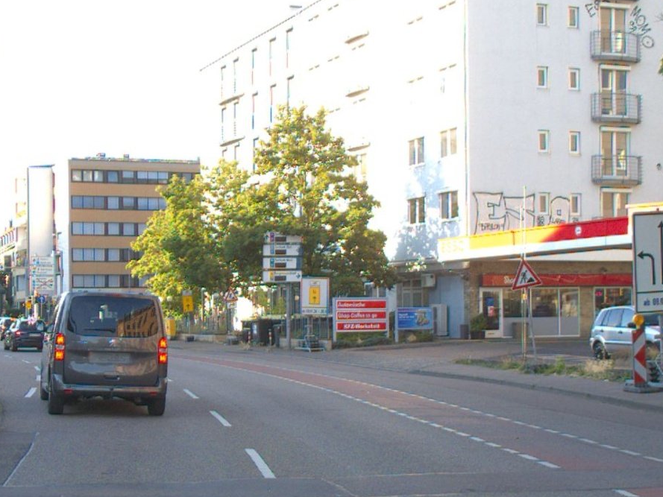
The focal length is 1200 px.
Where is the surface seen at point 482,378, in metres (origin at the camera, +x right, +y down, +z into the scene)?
(3.69, 3.05, 29.96)

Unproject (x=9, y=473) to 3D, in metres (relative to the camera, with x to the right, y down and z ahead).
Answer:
(-3.08, 2.06, 11.23)

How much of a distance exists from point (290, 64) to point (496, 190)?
71.9ft

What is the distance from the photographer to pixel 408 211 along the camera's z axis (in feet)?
199

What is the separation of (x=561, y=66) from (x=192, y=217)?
877 inches

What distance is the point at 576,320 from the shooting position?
189ft

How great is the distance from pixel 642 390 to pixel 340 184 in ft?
113

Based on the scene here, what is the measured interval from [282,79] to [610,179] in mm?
23707

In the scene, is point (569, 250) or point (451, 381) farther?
point (569, 250)

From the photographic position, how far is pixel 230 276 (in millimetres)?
70639

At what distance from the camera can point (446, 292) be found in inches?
2245

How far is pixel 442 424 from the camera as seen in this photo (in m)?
17.5

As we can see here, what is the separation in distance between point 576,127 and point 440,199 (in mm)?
7083

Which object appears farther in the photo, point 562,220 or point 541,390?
point 562,220

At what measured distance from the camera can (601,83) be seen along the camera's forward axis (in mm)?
61482

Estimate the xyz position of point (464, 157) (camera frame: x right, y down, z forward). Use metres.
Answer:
(5.98, -3.89, 55.93)

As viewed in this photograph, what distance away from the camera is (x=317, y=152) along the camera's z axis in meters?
57.0

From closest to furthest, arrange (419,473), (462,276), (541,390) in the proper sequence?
(419,473), (541,390), (462,276)

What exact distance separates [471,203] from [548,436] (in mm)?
39784

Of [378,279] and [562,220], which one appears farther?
[378,279]

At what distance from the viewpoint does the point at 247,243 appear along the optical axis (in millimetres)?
55514

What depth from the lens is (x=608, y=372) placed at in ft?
94.7

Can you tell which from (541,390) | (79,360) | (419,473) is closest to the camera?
(419,473)
